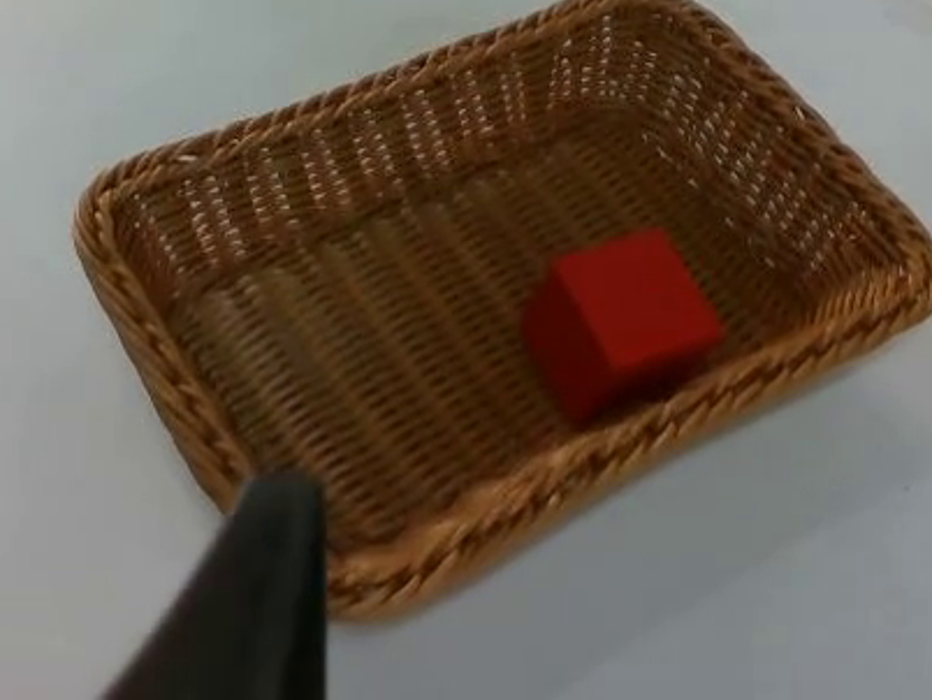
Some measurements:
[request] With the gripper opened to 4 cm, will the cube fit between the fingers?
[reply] No
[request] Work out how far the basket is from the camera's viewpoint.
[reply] In this image, the depth of the basket is roughly 57.0 cm.
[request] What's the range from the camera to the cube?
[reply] The estimated depth of the cube from the camera is 50.0 cm.
